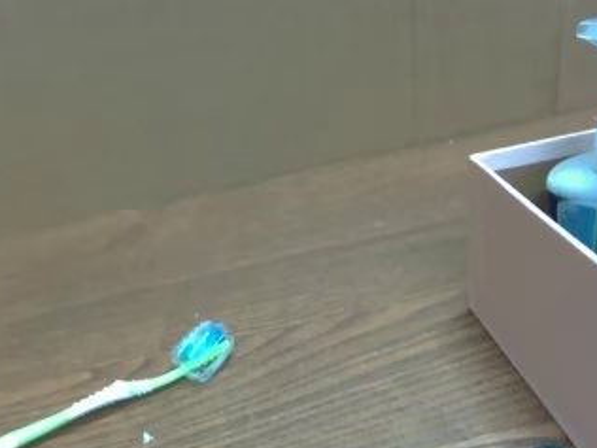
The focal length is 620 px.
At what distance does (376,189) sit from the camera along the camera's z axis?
57.1cm

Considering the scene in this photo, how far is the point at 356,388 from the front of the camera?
34.7cm

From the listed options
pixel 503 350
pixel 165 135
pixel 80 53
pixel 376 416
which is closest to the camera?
pixel 376 416

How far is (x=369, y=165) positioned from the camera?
62.1 centimetres

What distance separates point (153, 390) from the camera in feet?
1.195

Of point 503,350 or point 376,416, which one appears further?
point 503,350

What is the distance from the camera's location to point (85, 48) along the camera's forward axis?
53.3 centimetres

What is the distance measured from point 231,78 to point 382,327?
0.966 ft

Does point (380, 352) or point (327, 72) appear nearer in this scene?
point (380, 352)

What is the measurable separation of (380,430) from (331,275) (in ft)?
0.505

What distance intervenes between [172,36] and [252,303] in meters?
0.261

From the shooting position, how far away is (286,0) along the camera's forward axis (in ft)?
1.818

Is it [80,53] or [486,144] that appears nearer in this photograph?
[80,53]

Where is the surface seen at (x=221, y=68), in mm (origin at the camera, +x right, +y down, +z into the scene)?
(-72, -143, 568)

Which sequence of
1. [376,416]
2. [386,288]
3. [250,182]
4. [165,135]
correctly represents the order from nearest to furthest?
1. [376,416]
2. [386,288]
3. [165,135]
4. [250,182]

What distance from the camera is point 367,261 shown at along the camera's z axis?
1.523ft

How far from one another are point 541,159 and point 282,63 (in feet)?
0.968

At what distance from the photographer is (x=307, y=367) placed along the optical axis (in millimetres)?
368

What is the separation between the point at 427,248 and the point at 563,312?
19.3 cm

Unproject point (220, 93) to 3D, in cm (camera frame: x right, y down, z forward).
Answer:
(-7.5, -12.2, 57.8)

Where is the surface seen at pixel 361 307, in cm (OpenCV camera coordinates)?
(4.1, 5.5, 41.4)

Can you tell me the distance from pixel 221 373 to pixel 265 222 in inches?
7.78

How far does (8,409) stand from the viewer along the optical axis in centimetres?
36.3
